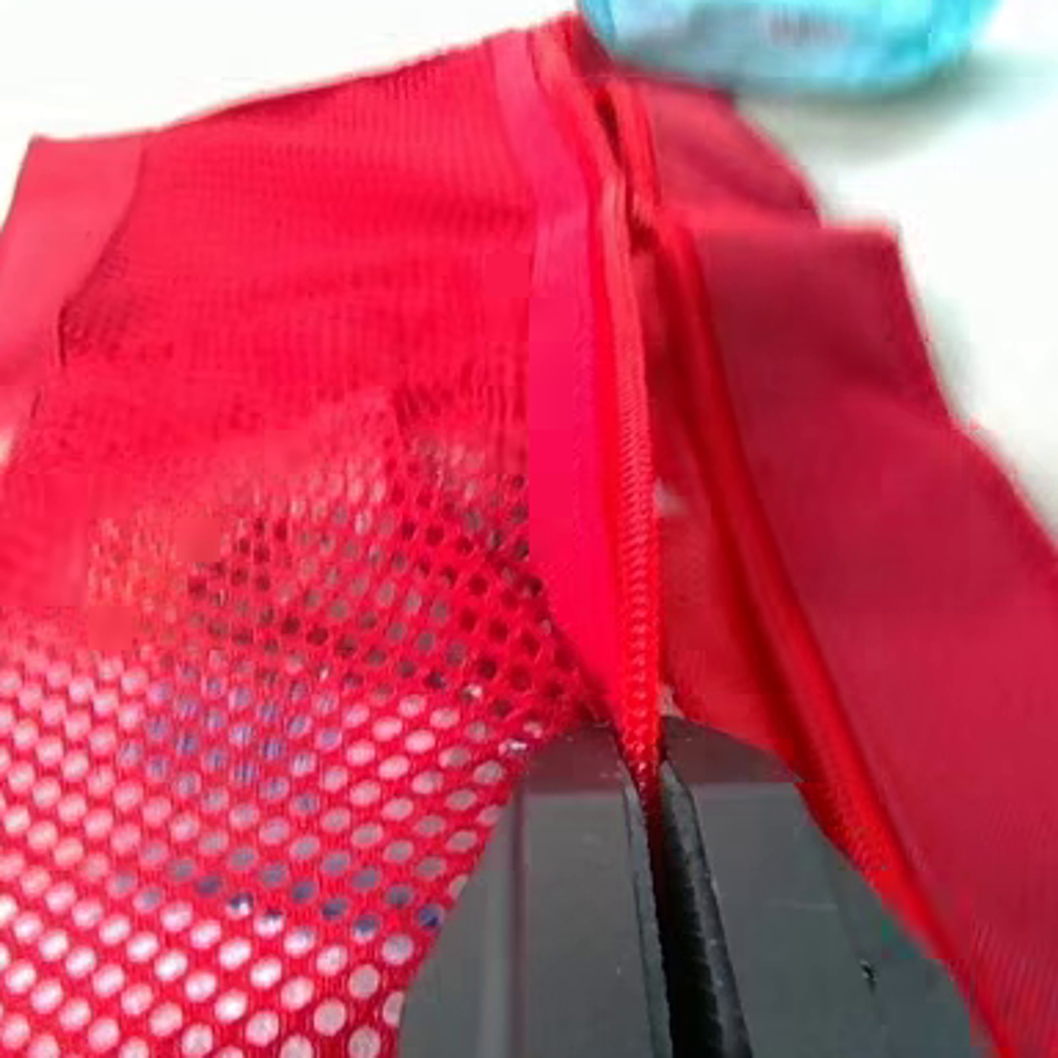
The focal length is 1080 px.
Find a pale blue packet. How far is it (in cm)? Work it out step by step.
Location: (794, 31)
Edges: (602, 42), (973, 42)
Size in pixels = 973 - 602 = 371 px
Real size ≈ 7.8 cm
Depth = focal length × real size / size in pixels = 1080 × 7.8 / 371 = 22.7 cm
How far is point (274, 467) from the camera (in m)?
0.137
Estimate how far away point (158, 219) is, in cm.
21.3
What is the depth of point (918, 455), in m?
0.142
